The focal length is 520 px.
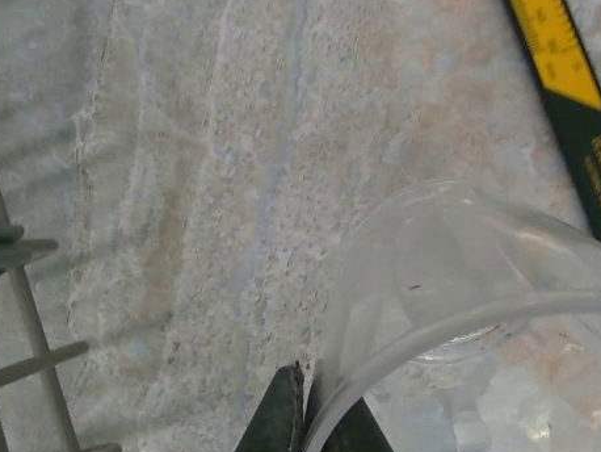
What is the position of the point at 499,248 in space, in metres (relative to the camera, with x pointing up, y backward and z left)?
(-0.007, -0.155, -0.060)

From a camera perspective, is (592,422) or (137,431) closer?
(592,422)

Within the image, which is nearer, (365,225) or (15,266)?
(15,266)

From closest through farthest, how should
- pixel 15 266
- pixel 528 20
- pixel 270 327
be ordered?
pixel 15 266 < pixel 528 20 < pixel 270 327

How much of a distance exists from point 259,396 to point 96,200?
88 mm

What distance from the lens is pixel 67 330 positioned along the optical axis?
0.184 metres

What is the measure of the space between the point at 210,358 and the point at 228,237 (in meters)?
0.041

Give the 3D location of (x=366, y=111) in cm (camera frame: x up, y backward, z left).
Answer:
(3.7, -16.3, -2.1)

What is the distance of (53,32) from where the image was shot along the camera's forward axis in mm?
186

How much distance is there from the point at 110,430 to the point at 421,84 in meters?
0.157

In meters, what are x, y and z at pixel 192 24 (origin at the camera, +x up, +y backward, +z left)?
(0.070, -0.175, 0.037)

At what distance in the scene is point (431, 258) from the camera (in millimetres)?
159

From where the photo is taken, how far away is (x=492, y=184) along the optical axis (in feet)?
0.511

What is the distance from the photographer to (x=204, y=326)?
174 mm

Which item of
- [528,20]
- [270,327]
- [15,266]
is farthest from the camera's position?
[270,327]

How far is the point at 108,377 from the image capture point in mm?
181

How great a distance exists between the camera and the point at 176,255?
0.577ft

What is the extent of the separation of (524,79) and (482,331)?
0.078 metres

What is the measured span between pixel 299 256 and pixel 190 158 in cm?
5.0

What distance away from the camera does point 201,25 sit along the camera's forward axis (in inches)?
6.85

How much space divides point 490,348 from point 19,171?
174 millimetres

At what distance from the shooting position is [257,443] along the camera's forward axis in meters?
0.066

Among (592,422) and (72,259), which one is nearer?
(592,422)
